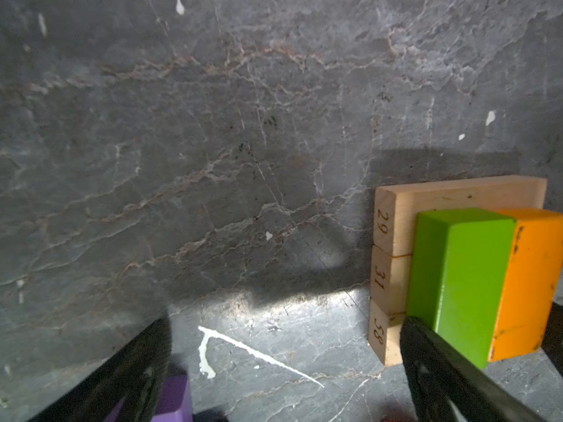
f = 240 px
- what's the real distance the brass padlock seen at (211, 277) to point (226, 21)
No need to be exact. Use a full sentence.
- No brass padlock in view, so I can't say.
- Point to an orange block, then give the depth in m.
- (535, 277), 0.09 meters
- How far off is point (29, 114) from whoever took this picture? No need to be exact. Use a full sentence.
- The distance from the camera to point (29, 114) is 0.07 meters.
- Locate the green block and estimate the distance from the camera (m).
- (461, 277), 0.08 meters
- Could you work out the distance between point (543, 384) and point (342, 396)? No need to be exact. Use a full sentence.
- The distance separating point (543, 384) and point (342, 396) is roughly 0.15 meters.
